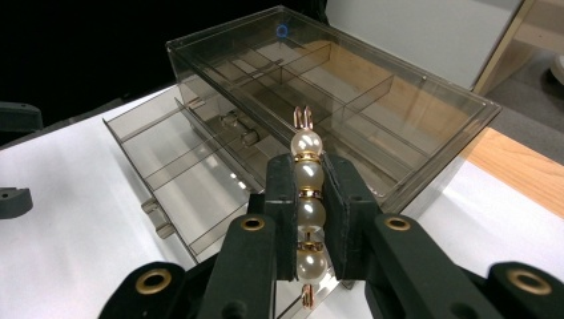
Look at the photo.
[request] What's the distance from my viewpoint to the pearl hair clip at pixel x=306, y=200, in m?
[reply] about 0.092 metres
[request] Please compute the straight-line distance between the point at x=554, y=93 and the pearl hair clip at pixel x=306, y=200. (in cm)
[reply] about 176.6 centimetres
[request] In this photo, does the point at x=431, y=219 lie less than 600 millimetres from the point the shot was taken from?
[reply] yes
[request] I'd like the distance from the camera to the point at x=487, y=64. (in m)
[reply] about 1.131 metres
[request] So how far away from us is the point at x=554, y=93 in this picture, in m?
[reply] about 1.313 metres
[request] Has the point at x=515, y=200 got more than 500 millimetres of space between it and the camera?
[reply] no
